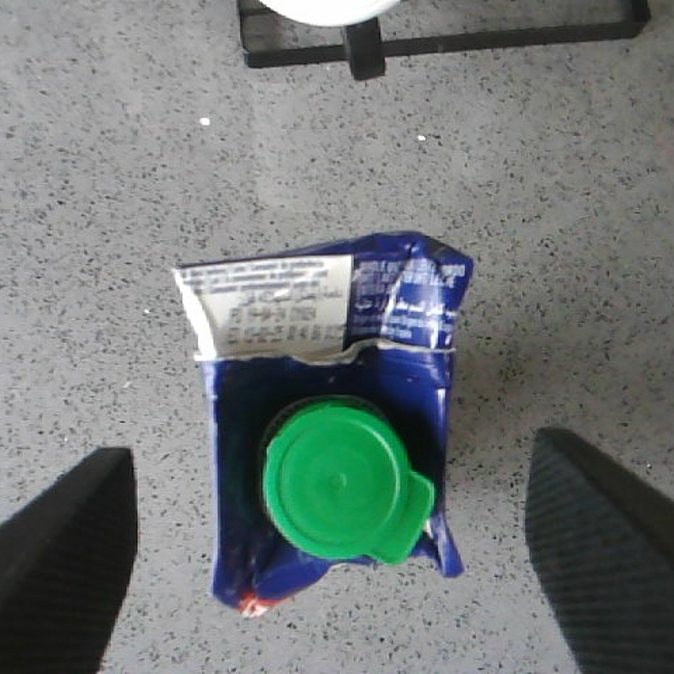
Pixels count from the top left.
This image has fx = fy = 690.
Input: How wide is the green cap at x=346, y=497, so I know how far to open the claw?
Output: Somewhere near 37 millimeters.
